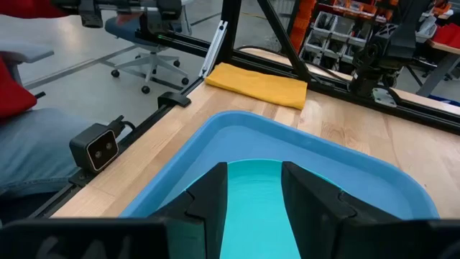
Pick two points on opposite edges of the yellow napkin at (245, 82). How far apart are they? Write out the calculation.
True size ≈ 22.6 cm
Edges: (210, 74), (305, 96)
Size in the image = √((305 − 210)² + (96 − 74)²) = 98 px
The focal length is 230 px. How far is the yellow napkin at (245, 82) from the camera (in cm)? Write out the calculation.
Distance = focal length × true size ÷ size in the image = 230 × 22.6 ÷ 98 = 53.0 cm
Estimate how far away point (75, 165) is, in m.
0.534
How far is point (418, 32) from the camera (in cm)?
168.4
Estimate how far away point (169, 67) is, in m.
2.218
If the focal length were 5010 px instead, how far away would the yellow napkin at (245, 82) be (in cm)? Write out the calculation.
Distance = focal length × true size ÷ size in the image = 5010 × 22.6 ÷ 98 = 1155.4 cm
